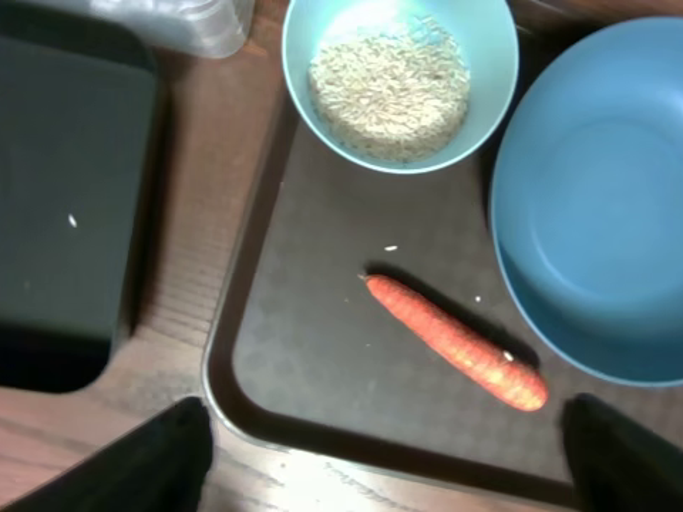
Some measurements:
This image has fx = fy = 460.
If y grows downward from the top of the photo, does the carrot at 511,381 have a smaller y than the rice at 387,76?
no
If x were measured rightward from the left edge, which of the blue dish at 659,187 and the image centre would have the higher x, the object or the centre?
the object
Is the small pale-blue bowl at 483,30 neither left of the centre nor in the exact middle of the photo?
yes
